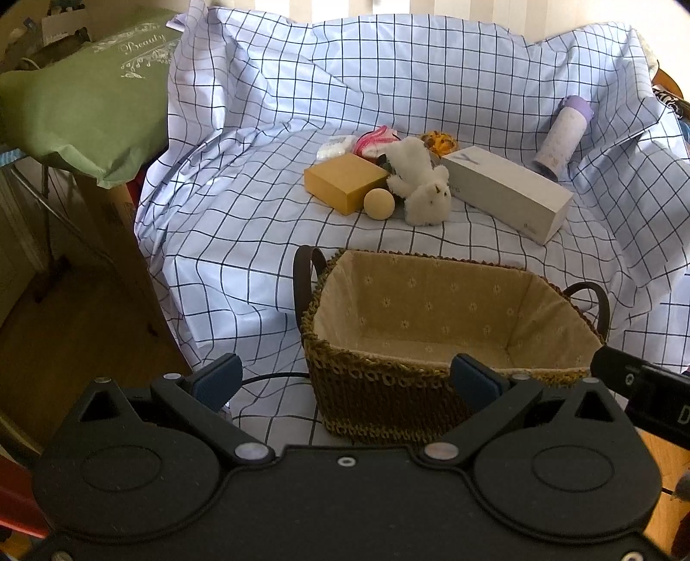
| pixel (192, 111) observed depth | 40.5 cm. |
| pixel (551, 90) range from camera | 45.6 cm. |
| pixel (255, 350) depth value | 36.4 cm. |
| farther item, pixel (244, 449) vs pixel (106, 295) | Pixel (106, 295). |
| less depth (pixel (308, 141) vs pixel (80, 344)) | Pixel (308, 141). |
| line length pixel (80, 344) to pixel (244, 449) | 137.2 cm. |
| line length pixel (192, 111) to pixel (106, 295) | 108.7 cm. |
| distance pixel (255, 350) to pixel (551, 90) | 69.0 cm. |
